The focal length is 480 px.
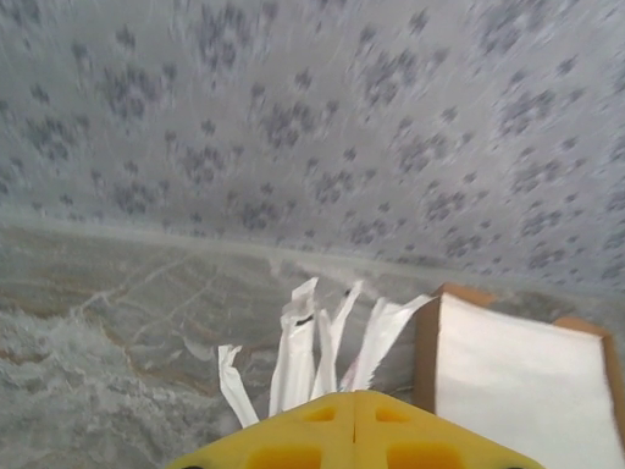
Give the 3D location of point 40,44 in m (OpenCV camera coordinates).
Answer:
(-0.173, -0.121, 0.317)

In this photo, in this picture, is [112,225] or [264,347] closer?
[264,347]

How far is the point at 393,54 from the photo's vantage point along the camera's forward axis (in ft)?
1.052

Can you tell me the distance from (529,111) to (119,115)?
0.313 metres

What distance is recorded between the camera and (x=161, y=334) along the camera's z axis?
0.431 m

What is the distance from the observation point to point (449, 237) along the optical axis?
519 millimetres

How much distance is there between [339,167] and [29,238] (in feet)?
0.938

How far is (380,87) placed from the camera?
0.345m

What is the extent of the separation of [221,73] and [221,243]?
20.3 cm

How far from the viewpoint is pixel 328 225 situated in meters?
0.496

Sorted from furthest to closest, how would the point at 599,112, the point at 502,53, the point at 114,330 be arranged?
the point at 114,330, the point at 599,112, the point at 502,53

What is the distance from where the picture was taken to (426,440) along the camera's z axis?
0.226 ft

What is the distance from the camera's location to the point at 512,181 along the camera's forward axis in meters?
0.435

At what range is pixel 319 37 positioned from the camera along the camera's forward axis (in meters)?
0.310

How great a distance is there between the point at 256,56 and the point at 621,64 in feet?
0.842

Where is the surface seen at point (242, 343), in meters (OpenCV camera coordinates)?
(-0.064, 0.100, 0.445)

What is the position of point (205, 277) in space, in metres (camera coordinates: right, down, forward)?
(-0.102, 0.042, 0.470)

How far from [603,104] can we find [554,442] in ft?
0.992

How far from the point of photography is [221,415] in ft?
1.337

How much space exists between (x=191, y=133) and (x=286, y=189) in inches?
3.97

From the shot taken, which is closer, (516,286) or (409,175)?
(409,175)

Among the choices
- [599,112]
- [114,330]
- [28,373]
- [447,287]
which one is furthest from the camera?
[447,287]
